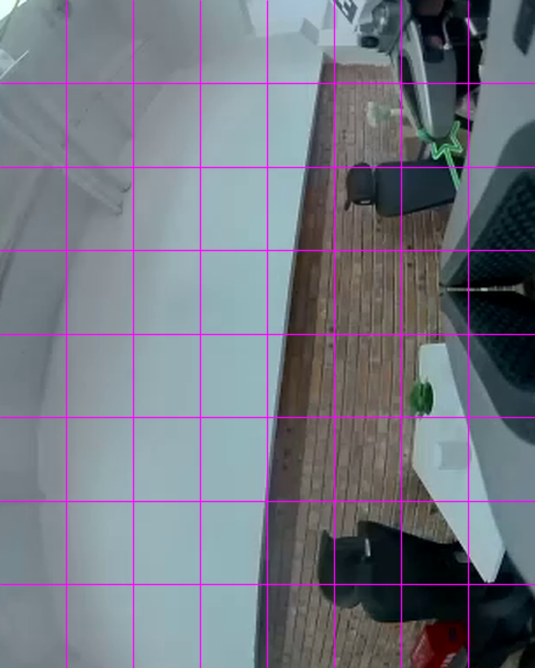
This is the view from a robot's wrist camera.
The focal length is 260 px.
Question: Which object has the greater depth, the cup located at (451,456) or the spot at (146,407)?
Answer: the spot at (146,407)

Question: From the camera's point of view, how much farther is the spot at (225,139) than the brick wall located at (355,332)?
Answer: 28 centimeters

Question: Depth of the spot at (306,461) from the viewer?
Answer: 130 centimeters

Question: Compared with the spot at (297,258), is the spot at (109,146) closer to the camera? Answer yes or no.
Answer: no

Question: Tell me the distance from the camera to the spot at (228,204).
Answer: 148 centimeters

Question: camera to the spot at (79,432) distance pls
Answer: 154 centimeters

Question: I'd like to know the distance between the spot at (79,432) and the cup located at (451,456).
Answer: 196 centimeters

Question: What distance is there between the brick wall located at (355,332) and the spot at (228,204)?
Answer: 106 centimeters

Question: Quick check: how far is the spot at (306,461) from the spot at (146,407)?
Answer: 89 centimeters

